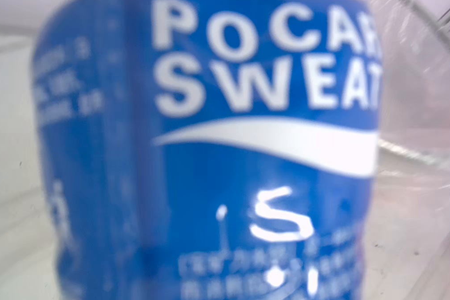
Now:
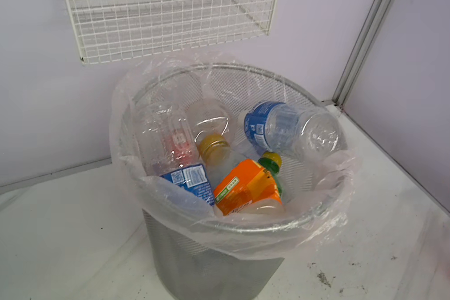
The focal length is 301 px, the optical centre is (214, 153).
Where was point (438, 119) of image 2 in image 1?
out of view
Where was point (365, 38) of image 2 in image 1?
out of view
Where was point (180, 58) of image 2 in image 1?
out of view
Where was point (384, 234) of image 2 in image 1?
[412, 226]
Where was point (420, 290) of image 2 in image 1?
[435, 292]
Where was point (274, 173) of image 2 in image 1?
hidden
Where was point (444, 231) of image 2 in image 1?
out of view
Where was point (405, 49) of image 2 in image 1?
out of view
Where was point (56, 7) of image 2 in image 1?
out of view
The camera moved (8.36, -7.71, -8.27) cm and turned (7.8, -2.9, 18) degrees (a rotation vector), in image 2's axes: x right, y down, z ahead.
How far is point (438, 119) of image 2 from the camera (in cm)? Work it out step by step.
Same point in image 1: out of view, so can't triangulate
Estimated depth ≈ 69.5 cm
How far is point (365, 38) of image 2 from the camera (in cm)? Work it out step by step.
Same point in image 1: out of view, so can't triangulate
Estimated depth ≈ 78.6 cm
